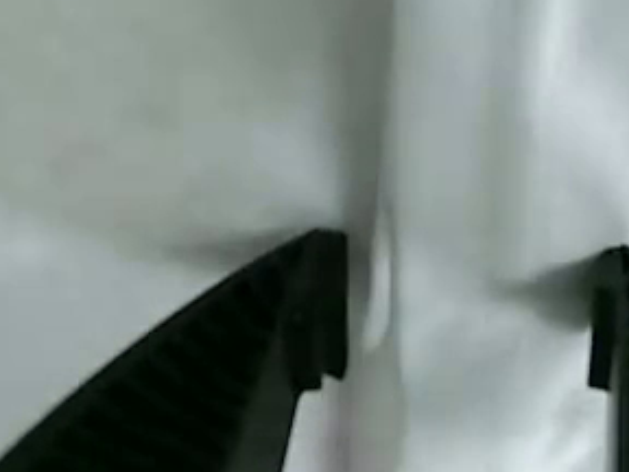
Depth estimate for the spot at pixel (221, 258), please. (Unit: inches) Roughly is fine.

6 inches

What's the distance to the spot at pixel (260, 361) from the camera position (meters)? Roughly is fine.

0.11 meters

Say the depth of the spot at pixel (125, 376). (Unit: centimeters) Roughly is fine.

11 centimeters

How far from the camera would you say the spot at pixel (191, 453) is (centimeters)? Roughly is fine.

10 centimeters

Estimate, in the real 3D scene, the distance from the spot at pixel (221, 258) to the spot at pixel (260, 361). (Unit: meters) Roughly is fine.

0.04 meters

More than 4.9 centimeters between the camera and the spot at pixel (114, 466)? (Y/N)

Y

